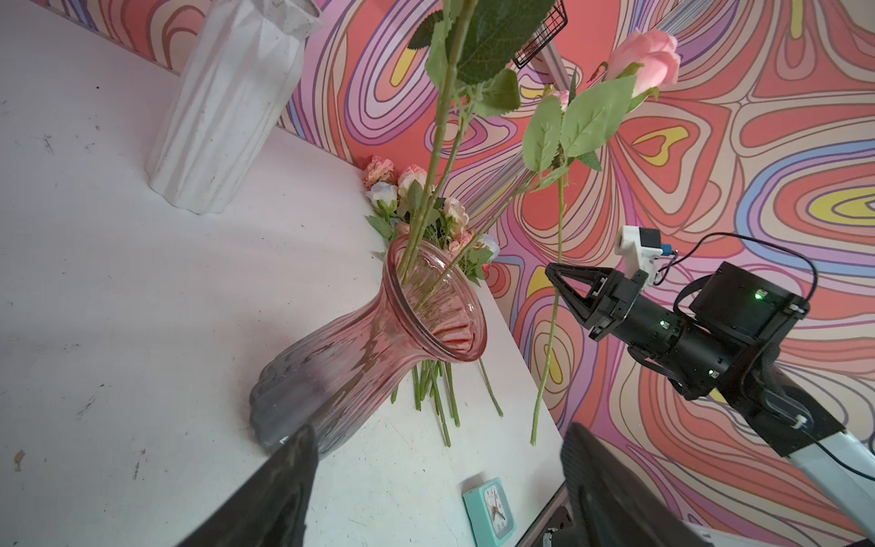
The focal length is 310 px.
The teal clock doesn't move. Which direction in the frame, up or down, does the white vase have to travel to reach it?
Down.

For the white vase to end up at the teal clock, does it shift right or left?
Right.

Picture the gripper moving 0.07 metres forward the way it points: would its fingertips end up past the teal clock?
No.

Seen from the camera, does the teal clock have to move closer or farther to get over to the white vase?
Closer.

